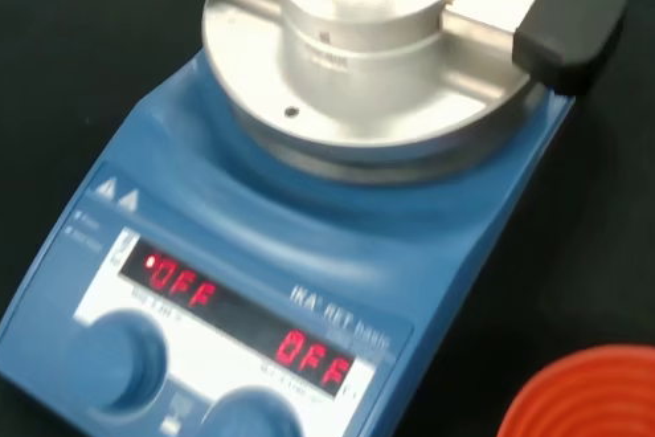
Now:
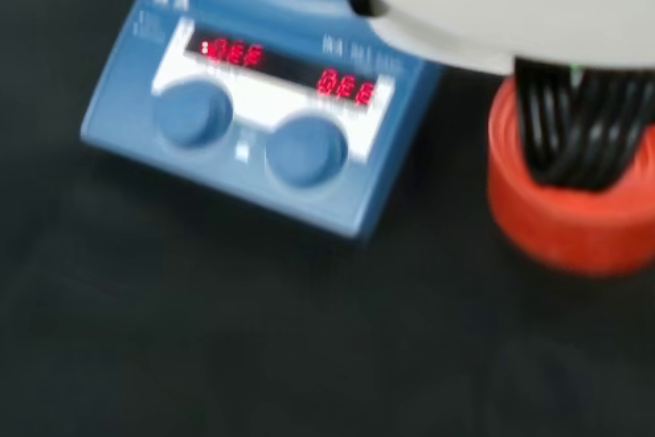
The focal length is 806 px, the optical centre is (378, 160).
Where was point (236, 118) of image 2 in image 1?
[169, 378]
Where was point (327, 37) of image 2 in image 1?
[298, 289]
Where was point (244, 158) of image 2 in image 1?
[172, 435]
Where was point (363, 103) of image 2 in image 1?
[330, 389]
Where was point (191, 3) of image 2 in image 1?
[139, 208]
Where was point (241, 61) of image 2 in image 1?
[186, 300]
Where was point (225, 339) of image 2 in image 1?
out of view
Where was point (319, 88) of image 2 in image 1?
[279, 356]
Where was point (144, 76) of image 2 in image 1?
[69, 295]
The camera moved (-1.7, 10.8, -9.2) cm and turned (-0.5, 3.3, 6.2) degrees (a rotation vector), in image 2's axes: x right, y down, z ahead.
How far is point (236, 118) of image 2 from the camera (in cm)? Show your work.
Match in image 1: (169, 378)
Lens distortion: small
With the camera's turn undone = (169, 378) rotated by (0.5, -3.3, -6.2) degrees = (144, 398)
Disparity in y = 398 − 118 = 280 px
Pixels from centre = 398 − 160 = 238 px
Depth = (focal length × move down − pixels from centre × move ahead) ÷ disparity = (806 × 10.8 − 238 × (-9.2)) ÷ 280 = (8704.8 − (-2189.6)) ÷ 280 = 10894.4 ÷ 280 = 38.9 cm
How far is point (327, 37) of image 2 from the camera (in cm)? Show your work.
Match in image 1: (298, 289)
Lens distortion: small
With the camera's turn undone = (298, 289) rotated by (0.5, -3.3, -6.2) degrees = (265, 293)
Disparity in y = 293 − 37 = 256 px
Pixels from centre = 293 − 160 = 133 px
Depth = (focal length × move down − pixels from centre × move ahead) ÷ disparity = (806 × 10.8 − 133 × (-9.2)) ÷ 256 = (8704.8 − (-1223.6)) ÷ 256 = 9928.4 ÷ 256 = 38.8 cm
